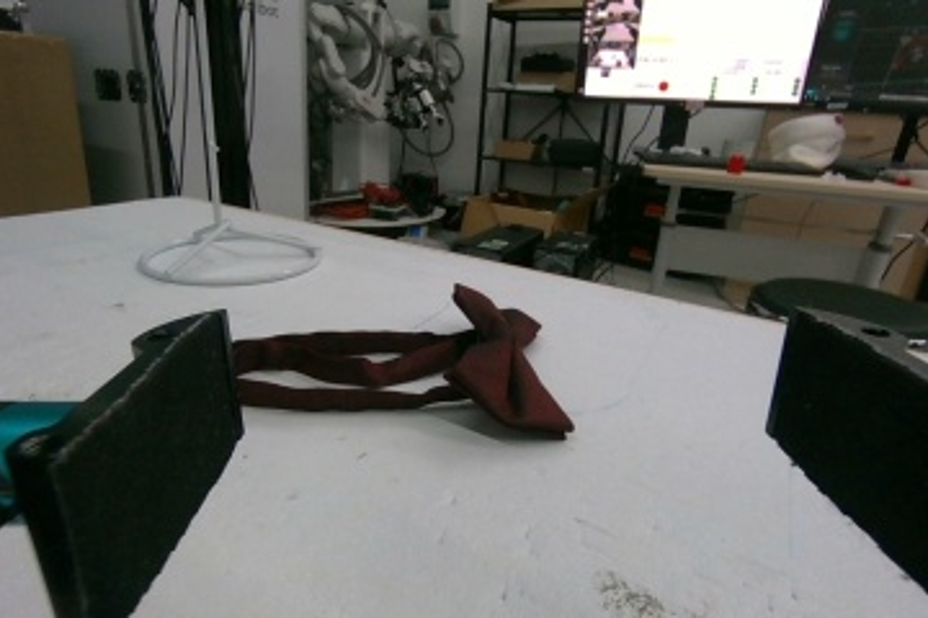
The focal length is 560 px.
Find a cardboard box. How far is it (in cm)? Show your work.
Position in the image: (555, 212)
Edge pixels: (464, 215), (588, 211)
Span in pixels = √((588 - 464)² + (215 - 211)²) = 124 px
Real span ≈ 61.5 cm
Distance from the camera = focal length × real span / span in pixels = 560 × 61.5 / 124 = 277.7 cm
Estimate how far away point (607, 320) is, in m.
0.37
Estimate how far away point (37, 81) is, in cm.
168.7
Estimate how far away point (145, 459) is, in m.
0.07
